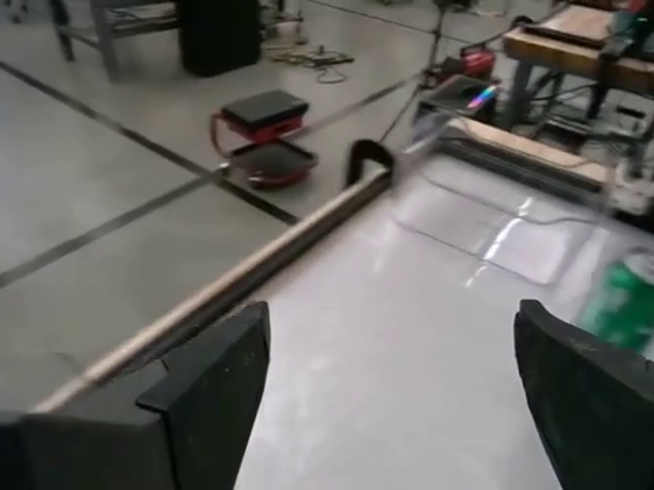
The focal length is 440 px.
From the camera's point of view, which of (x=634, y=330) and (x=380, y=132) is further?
(x=380, y=132)

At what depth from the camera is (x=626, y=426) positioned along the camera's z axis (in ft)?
0.21

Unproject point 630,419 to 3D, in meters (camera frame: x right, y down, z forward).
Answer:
(0.047, 0.027, 0.064)

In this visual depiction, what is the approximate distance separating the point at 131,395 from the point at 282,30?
5.04m

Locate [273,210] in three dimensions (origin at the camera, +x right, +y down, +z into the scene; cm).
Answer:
(-25.6, -16.8, 215.7)

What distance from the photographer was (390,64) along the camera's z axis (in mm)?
4019

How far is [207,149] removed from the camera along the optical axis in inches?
103.53

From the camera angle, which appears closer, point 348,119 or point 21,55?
point 348,119

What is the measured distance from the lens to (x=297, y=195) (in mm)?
2277

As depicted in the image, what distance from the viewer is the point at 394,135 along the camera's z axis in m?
2.87

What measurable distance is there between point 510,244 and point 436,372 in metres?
0.25

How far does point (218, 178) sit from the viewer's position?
2369 millimetres

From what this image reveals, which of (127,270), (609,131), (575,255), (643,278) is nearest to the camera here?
(643,278)

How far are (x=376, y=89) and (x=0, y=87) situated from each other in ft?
8.70

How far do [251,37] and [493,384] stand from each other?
3.77m

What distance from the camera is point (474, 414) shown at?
388mm

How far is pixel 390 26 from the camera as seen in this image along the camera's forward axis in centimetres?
500.7
